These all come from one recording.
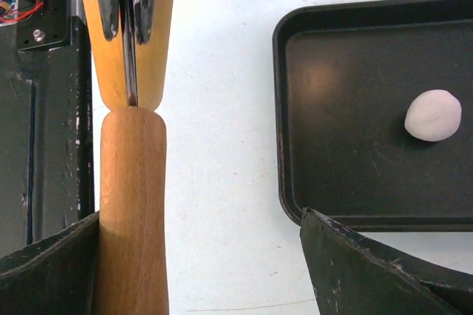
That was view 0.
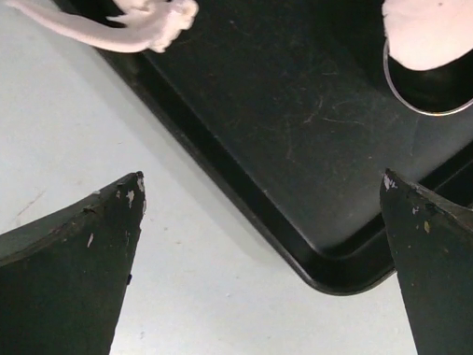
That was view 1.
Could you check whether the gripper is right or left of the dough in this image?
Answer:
left
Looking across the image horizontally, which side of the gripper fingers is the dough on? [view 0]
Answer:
right
